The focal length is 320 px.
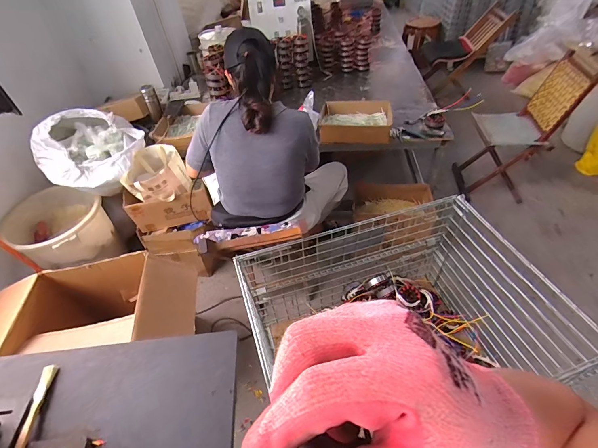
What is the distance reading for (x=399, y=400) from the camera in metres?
0.110

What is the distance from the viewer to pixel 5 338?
997mm

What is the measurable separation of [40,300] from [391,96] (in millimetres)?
1953

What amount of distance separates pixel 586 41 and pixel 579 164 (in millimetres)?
798

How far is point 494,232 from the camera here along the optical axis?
0.969 metres

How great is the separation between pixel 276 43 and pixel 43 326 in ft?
5.428

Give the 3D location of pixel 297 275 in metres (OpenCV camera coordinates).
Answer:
(-0.004, 0.191, 1.168)

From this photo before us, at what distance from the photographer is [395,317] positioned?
13.6 centimetres

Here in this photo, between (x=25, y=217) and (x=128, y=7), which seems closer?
(x=25, y=217)

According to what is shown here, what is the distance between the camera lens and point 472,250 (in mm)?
1084

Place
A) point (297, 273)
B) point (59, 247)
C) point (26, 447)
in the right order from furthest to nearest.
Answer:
point (59, 247) > point (297, 273) > point (26, 447)

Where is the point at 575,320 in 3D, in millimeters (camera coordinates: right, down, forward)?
(691, 241, 794)

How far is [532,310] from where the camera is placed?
918 millimetres

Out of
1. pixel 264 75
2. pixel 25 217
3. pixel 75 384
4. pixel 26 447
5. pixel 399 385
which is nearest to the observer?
pixel 399 385

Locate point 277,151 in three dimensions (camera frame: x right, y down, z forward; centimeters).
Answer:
(-6.8, -23.2, 101.3)

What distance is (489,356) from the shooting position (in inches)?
44.65

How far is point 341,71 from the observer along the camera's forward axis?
1910mm

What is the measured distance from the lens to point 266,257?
102.3cm

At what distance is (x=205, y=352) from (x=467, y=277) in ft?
3.138

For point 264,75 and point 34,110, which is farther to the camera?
point 34,110

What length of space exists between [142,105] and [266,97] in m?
0.993

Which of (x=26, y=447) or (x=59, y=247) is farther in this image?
(x=59, y=247)

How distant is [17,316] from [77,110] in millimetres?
853
